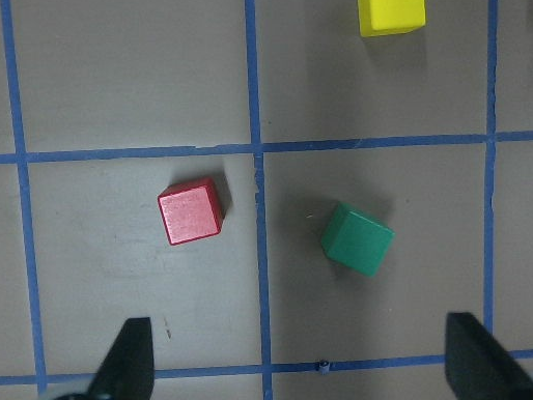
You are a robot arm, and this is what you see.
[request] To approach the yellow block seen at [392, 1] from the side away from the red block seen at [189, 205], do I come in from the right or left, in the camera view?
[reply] Right.
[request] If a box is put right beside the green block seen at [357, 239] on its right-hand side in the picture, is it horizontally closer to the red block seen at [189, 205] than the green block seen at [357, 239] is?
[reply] No.
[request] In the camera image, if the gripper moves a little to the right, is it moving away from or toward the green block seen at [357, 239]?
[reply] Toward.
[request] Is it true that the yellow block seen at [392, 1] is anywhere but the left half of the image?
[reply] Yes.
